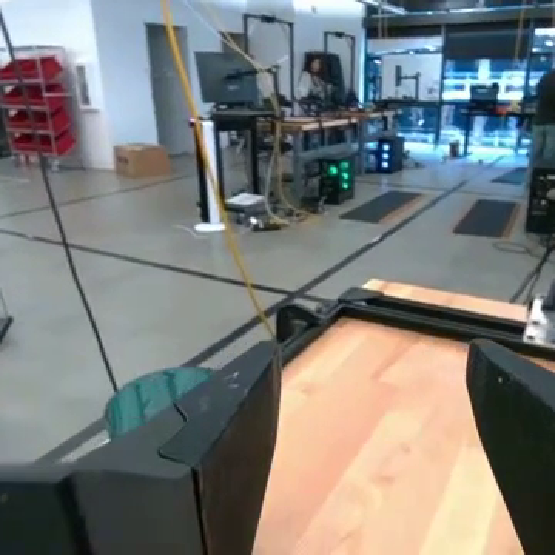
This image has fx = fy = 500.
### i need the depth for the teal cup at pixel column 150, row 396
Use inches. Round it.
14

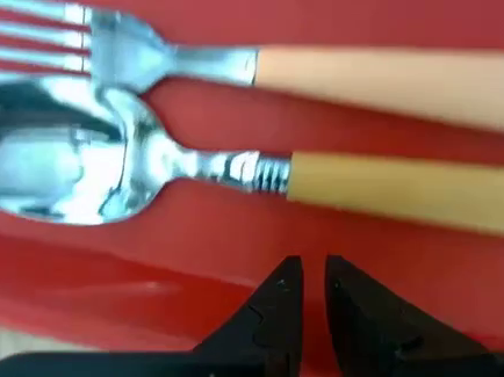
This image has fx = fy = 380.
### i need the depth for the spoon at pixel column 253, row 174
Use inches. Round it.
5

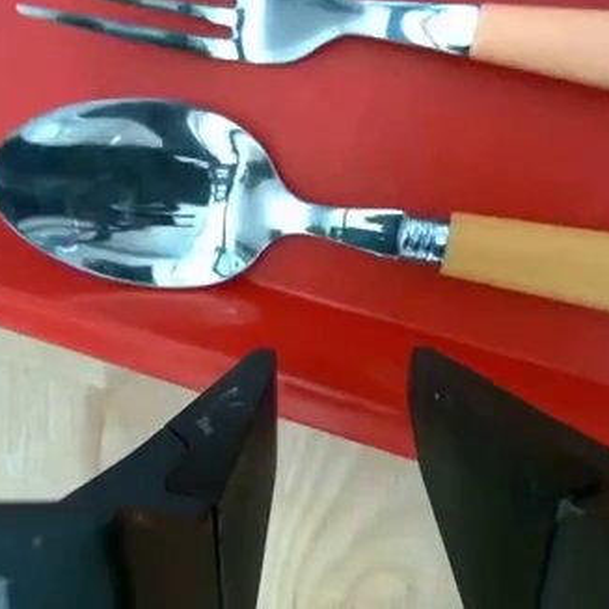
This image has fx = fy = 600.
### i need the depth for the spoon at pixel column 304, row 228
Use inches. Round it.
6

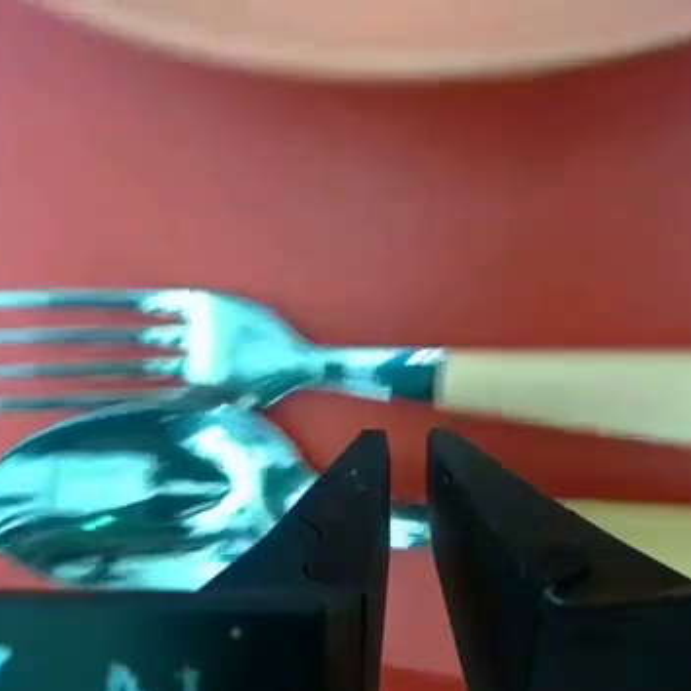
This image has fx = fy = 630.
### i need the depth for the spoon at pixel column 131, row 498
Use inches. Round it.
5

